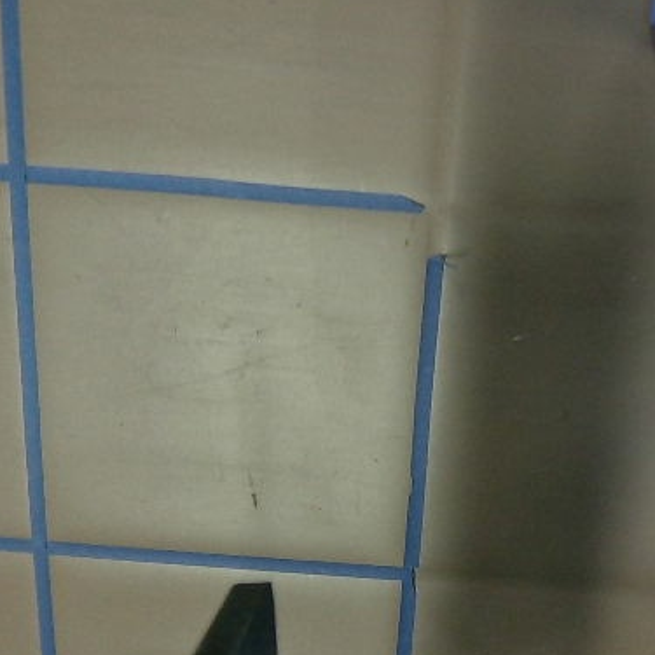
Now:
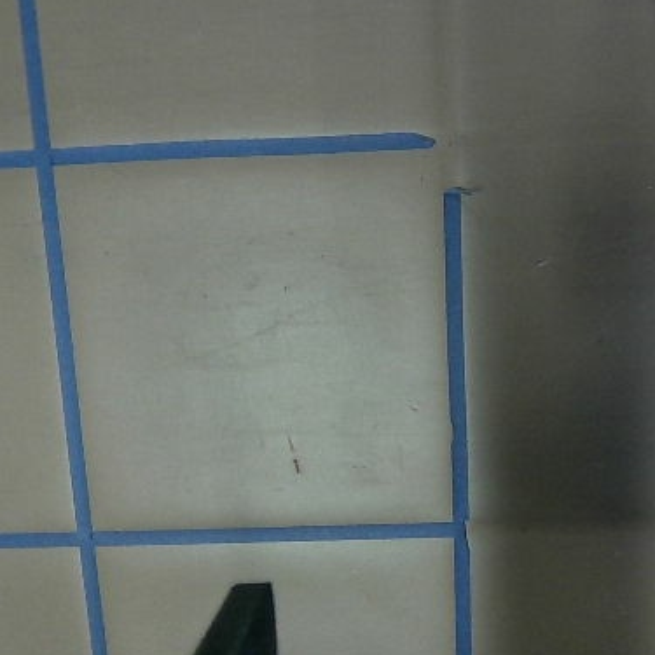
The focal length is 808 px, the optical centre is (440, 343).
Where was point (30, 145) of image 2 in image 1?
[4, 159]
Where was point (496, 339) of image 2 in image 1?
[464, 405]
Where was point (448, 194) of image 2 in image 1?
[431, 261]
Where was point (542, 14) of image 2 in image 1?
[549, 92]
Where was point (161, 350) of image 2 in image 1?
[128, 377]
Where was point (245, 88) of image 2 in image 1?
[234, 128]
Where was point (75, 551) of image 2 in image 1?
[29, 557]
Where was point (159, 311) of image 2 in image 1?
[129, 340]
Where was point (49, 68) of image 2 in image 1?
[29, 82]
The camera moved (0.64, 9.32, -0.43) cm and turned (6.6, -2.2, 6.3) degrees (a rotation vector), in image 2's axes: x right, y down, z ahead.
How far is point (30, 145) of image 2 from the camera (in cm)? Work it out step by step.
In image 1: (4, 159)
Lens distortion: small
With the camera's turn undone = (4, 159) rotated by (-6.6, 2.2, -6.3) degrees = (38, 302)
Shift in y = 302 - 145 = 157 px
Pixels from centre = 302 - 343 = -41 px
Depth = (focal length * move down - pixels from centre * move ahead) / shift = (808 * 9.32 - (-41) * (-0.43)) / 157 = (7530.56 - 17.63) / 157 = 7512.93 / 157 = 47.9 cm
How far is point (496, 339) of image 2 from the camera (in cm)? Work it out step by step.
In image 1: (464, 405)
Lens distortion: small
With the camera's turn undone = (464, 405) rotated by (-6.6, 2.2, -6.3) degrees = (508, 495)
Shift in y = 495 - 339 = 156 px
Pixels from centre = 495 - 343 = 152 px
Depth = (focal length * move down - pixels from centre * move ahead) / shift = (808 * 9.32 - 152 * (-0.43)) / 156 = (7530.56 - (-65.36)) / 156 = 7595.92 / 156 = 48.7 cm
